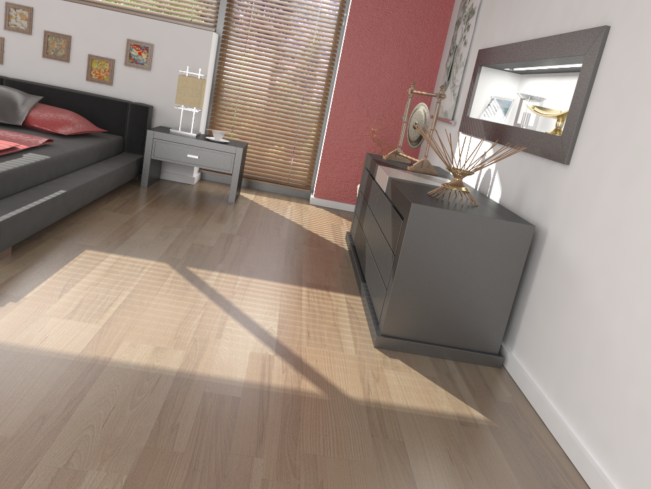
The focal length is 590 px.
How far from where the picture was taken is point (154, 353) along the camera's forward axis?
199cm

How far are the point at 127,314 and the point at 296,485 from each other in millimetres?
1068

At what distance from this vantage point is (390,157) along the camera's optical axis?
12.2 feet

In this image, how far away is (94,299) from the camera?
2.30 meters

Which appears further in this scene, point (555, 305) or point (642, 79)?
point (555, 305)

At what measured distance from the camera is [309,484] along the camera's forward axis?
1.50 m

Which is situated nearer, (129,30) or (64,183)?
(64,183)

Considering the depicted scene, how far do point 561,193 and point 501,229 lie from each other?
0.26 meters

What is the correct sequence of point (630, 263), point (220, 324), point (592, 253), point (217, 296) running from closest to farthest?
point (630, 263) < point (592, 253) < point (220, 324) < point (217, 296)

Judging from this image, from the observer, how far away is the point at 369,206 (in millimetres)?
3375

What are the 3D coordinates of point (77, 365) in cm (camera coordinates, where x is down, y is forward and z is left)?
(37, 182, 76)

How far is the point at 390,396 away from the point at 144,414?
82cm

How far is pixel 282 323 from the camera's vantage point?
96.2 inches

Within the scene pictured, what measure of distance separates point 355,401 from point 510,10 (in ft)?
7.90

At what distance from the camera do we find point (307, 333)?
239cm

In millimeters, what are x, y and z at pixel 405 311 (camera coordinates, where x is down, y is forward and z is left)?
(269, 2371, -324)

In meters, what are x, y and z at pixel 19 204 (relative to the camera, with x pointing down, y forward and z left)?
(-0.18, 2.68, 1.39)

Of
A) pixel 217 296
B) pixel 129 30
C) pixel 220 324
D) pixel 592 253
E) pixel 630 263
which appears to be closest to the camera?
pixel 630 263

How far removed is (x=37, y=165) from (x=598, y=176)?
2639 millimetres

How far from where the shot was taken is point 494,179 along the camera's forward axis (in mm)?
3018

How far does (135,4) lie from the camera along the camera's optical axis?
4700 mm

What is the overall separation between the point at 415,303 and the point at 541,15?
1.54 metres
